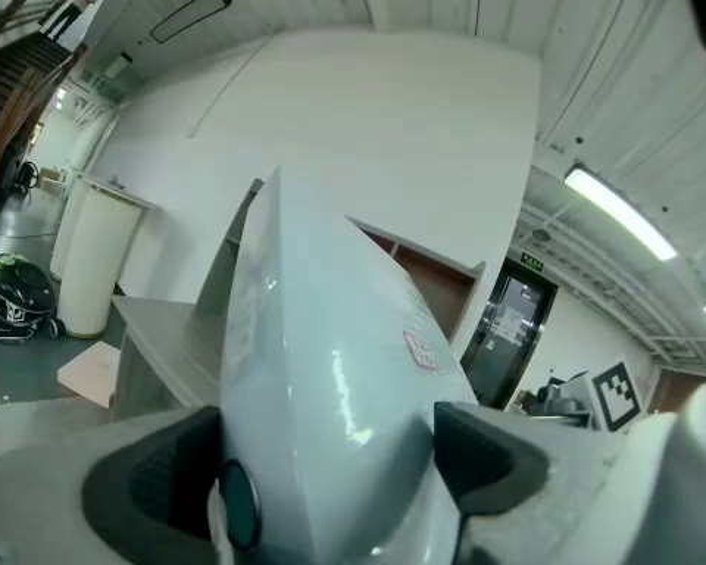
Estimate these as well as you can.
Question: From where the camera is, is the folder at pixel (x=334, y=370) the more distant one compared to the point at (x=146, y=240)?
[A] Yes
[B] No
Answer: B

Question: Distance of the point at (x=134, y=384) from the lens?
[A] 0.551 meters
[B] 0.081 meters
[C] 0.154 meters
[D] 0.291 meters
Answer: A

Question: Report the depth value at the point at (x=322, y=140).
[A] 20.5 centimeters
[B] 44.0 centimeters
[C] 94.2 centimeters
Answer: C

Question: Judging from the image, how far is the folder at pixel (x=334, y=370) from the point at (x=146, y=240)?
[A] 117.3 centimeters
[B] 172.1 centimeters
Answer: B

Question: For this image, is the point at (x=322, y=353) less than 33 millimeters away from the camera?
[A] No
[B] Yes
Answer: A

